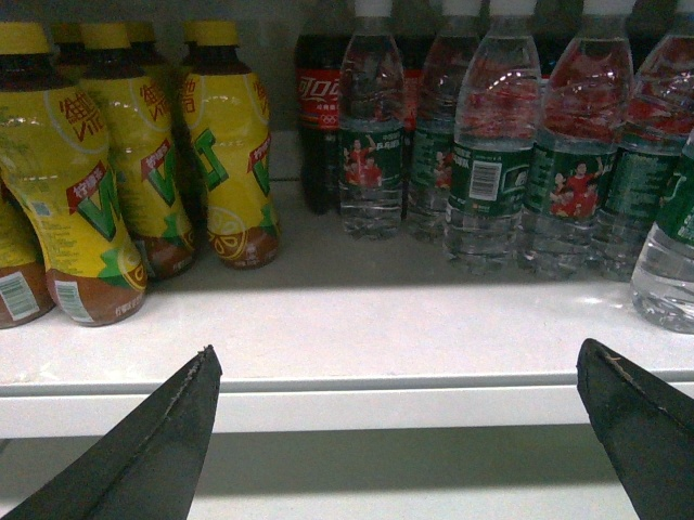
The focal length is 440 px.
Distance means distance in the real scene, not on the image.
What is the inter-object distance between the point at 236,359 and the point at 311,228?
0.22 m

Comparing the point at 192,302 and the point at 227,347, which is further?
the point at 192,302

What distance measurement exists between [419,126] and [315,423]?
280 mm

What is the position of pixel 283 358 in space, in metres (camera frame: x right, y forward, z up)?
(-0.053, 0.307, -0.060)

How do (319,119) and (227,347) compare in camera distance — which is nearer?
(227,347)

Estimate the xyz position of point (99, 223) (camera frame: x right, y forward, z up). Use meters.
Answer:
(-0.179, 0.297, 0.034)

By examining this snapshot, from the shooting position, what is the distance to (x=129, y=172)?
0.33 metres

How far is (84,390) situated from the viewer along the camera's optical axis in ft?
0.93

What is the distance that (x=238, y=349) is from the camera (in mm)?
314

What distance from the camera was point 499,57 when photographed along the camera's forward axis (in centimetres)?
31.9

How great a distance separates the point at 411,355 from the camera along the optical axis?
0.31 metres

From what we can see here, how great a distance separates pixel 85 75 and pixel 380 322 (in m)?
0.27

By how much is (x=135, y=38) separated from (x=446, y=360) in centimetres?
34.7

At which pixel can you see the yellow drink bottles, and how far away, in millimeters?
[131,152], 320 millimeters

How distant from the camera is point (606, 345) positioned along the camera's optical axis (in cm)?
31.7

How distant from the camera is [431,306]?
14.22 inches

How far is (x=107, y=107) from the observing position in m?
0.30
